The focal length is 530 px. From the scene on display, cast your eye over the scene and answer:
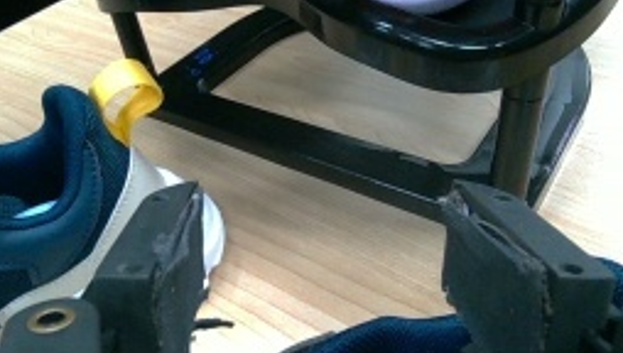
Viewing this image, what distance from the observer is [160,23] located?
484 mm

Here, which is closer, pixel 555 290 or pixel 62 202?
pixel 555 290

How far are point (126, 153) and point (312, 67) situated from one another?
0.21m

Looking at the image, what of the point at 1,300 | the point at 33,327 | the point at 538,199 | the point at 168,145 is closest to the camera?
the point at 33,327

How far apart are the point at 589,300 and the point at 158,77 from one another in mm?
353

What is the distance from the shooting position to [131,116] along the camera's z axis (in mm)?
213

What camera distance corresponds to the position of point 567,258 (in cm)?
7.7

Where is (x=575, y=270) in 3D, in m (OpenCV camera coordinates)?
(0.036, 0.013, 0.075)

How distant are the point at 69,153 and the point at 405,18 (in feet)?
0.44

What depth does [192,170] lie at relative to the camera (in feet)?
1.05

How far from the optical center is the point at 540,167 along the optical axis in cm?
27.3

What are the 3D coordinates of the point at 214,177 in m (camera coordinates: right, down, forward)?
(-0.058, 0.001, 0.313)

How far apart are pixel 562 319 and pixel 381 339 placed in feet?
0.19

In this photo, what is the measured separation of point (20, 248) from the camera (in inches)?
7.24

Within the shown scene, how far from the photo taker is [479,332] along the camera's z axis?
9.4cm

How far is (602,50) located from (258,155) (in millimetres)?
239

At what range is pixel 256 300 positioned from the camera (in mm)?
246

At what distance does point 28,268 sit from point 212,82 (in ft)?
0.73

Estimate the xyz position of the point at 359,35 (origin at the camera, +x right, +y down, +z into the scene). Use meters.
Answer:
(0.018, -0.055, 0.211)

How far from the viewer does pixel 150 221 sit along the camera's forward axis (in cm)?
8.6

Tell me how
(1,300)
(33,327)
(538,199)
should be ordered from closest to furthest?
(33,327)
(1,300)
(538,199)

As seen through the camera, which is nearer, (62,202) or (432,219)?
(62,202)

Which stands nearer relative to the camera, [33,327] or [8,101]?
[33,327]
